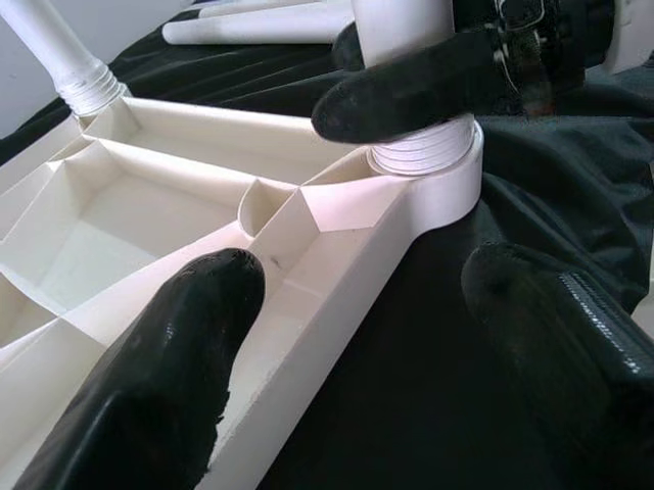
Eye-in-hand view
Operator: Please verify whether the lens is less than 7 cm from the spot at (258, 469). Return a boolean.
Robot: False
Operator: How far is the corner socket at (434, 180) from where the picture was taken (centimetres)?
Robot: Looks like 19.6 cm.
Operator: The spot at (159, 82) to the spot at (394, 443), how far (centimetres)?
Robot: 46.2 cm
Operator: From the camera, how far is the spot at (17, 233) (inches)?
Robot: 11.0 in, roughly.
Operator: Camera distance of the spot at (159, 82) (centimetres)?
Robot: I'd estimate 47.3 cm.
